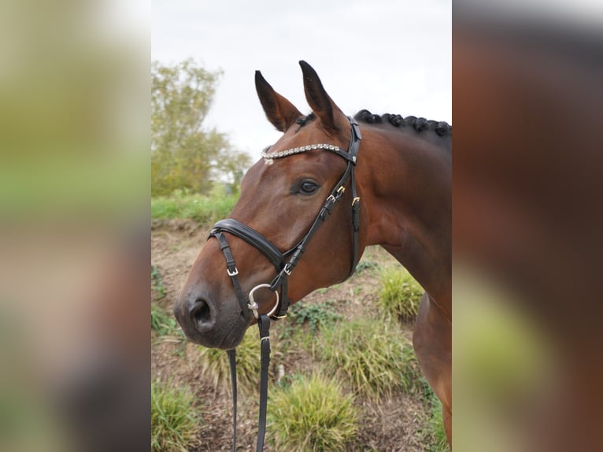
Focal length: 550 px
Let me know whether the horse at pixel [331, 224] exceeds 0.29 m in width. Yep
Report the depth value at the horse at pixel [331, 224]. 1.23 m
